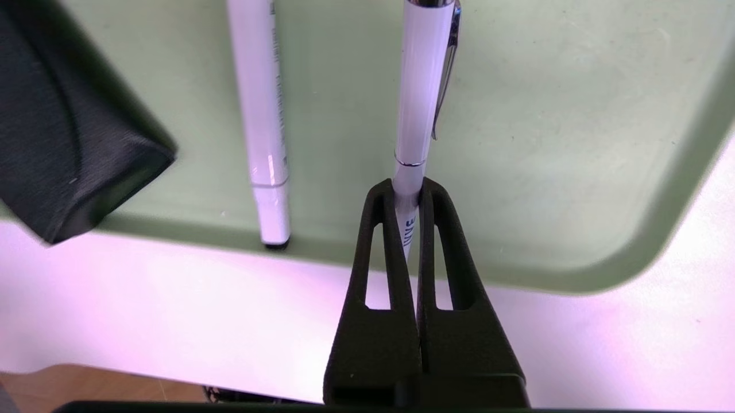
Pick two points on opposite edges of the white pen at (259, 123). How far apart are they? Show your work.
Actual size ≈ 1.6 cm
Opposite edges: (243, 125), (282, 122)
Size in pixels = √((282 − 243)² + (125 − 122)²) = 39 px
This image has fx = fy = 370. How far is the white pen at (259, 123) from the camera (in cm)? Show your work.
Distance from the camera = focal length × actual size / size in pixels = 370 × 1.6 / 39 = 15.2 cm
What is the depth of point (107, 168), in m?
0.165
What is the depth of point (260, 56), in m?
0.142
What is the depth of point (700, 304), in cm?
19.0
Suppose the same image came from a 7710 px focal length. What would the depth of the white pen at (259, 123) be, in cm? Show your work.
Distance from the camera = focal length × actual size / size in pixels = 7710 × 1.6 / 39 = 316.3 cm
